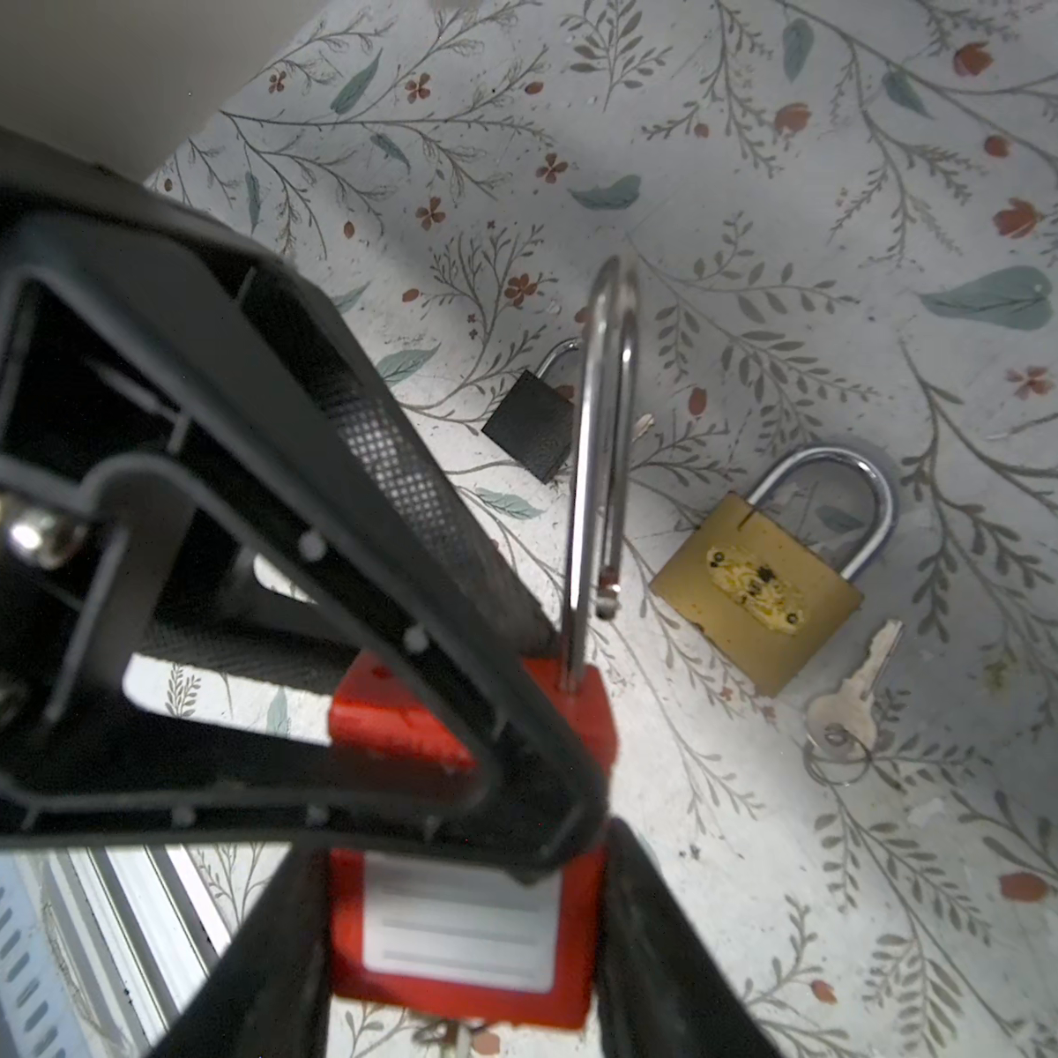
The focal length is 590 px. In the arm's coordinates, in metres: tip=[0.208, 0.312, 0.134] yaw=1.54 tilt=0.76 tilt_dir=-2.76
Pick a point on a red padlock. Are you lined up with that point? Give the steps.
Red padlock: pixel (463, 923)
Going straight down, the gripper lands at: (459, 855)
Error right in the picture ≈ 0.005 m
Error up in the picture ≈ -0.004 m
Picture right, in the arm's axes = (cos(yaw), sin(yaw)) = (cos(1.54), sin(1.54)) = (0.031, 1.000)
Picture up, in the arm's axes = (-sin(yaw), cos(yaw)) = (-1.000, 0.031)
Move = error right × picture right + error up × picture up = 0.005 × (0.031, 1.000) + (-0.004) × (-1.000, 0.031) = (0.004, 0.005) m
New position = tip + move = (0.208, 0.312) + (0.004, 0.005) = (0.212, 0.317) m
Length of the move = √(0.004² + 0.005²) = 0.006 m
Lined up (within 0.02 m)? 0.006 < 0.02, so yes
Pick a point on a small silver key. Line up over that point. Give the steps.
Small silver key: pixel (851, 698)
Going straight down, the gripper lands at: (459, 855)
Error right in the picture ≈ 0.082 m
Error up in the picture ≈ 0.018 m
Picture right, in the arm's axes = (cos(yaw), sin(yaw)) = (cos(1.54), sin(1.54)) = (0.031, 1.000)
Picture up, in the arm's axes = (-sin(yaw), cos(yaw)) = (-1.000, 0.031)
Move = error right × picture right + error up × picture up = 0.082 × (0.031, 1.000) + 0.018 × (-1.000, 0.031) = (-0.015, 0.083) m
New position = tip + move = (0.208, 0.312) + (-0.015, 0.083) = (0.193, 0.395) m
Length of the move = √((-0.015)² + 0.083²) = 0.084 m
Lined up to begin with (within 0.02 m)? 0.084 ≥ 0.02, so no
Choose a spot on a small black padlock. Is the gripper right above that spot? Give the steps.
Small black padlock: pixel (533, 420)
Going straight down, the gripper lands at: (459, 855)
Error right in the picture ≈ -0.011 m, after correcting for the viewing angle (in raw pixels, the point is right of the landing spot)
Error up in the picture ≈ 0.110 m
Picture right, in the arm's axes = (cos(yaw), sin(yaw)) = (cos(1.54), sin(1.54)) = (0.031, 1.000)
Picture up, in the arm's axes = (-sin(yaw), cos(yaw)) = (-1.000, 0.031)
Move = error right × picture right + error up × picture up = -0.011 × (0.031, 1.000) + 0.110 × (-1.000, 0.031) = (-0.110, -0.008) m
New position = tip + move = (0.208, 0.312) + (-0.110, -0.008) = (0.098, 0.304) m
Length of the move = √((-0.110)² + (-0.008)²) = 0.110 m
Lined up (within 0.02 m)? 0.110 ≥ 0.02, so no
